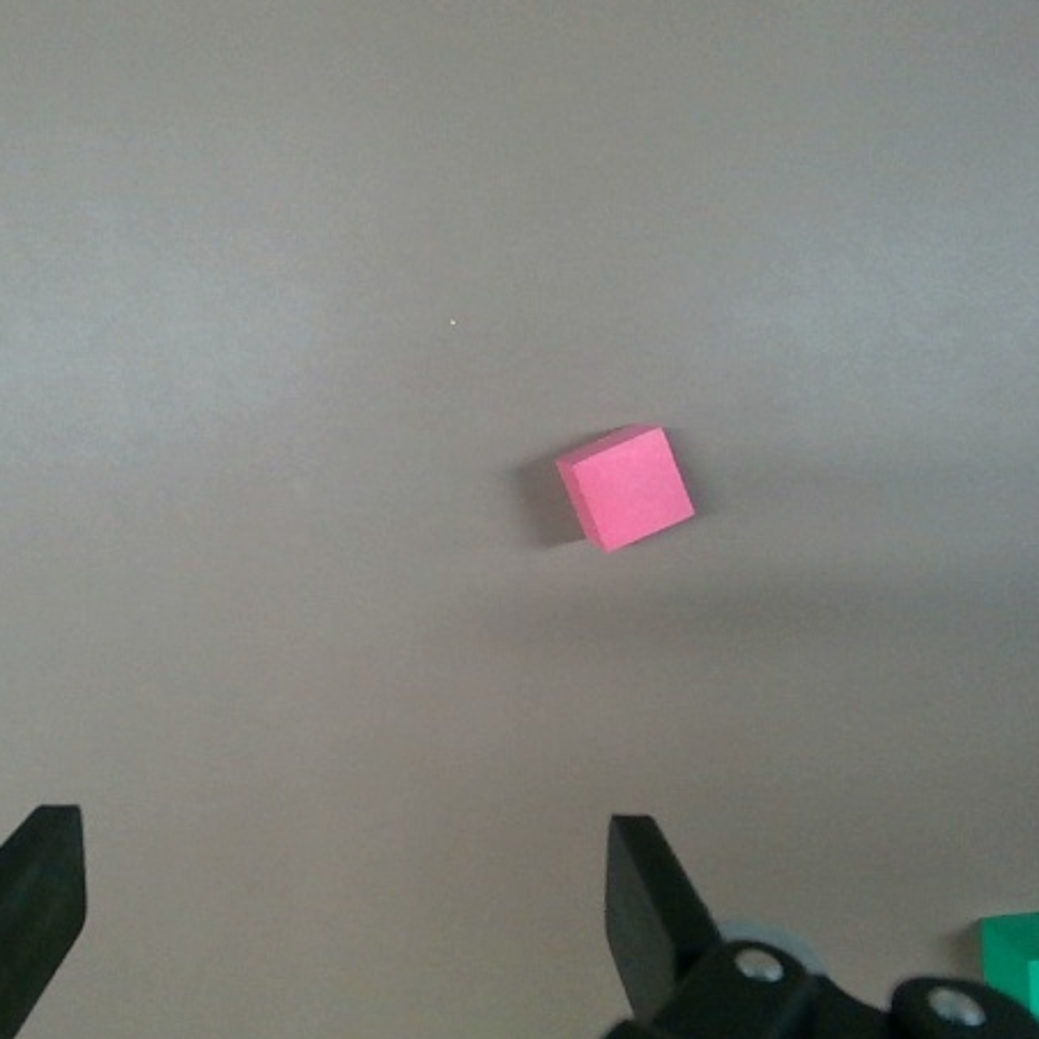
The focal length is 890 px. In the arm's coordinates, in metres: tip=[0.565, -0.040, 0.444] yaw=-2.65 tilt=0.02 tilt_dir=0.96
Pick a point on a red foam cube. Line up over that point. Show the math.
Red foam cube: at (626, 486)
Going straight down, the gripper lands at: (399, 554)
Gap right in the image ≈ 0.140 m
Gap up in the image ≈ 0.048 m
Image right, in the arm's axes = (cos(yaw), sin(yaw)) = (cos(-2.65), sin(-2.65)) = (-0.882, -0.472)
Image up, in the arm's axes = (-sin(yaw), cos(yaw)) = (0.472, -0.882)
Move = gap right × image right + gap up × image up = 0.140 × (-0.882, -0.472) + 0.048 × (0.472, -0.882) = (-0.101, -0.108) m
Target = tip + move = (0.565, -0.040) + (-0.101, -0.108) = (0.464, -0.148) m
Distance to move = √((-0.101)² + (-0.108)²) = 0.148 m
Already lined up (within 0.02 m)? 0.148 ≥ 0.02, so no
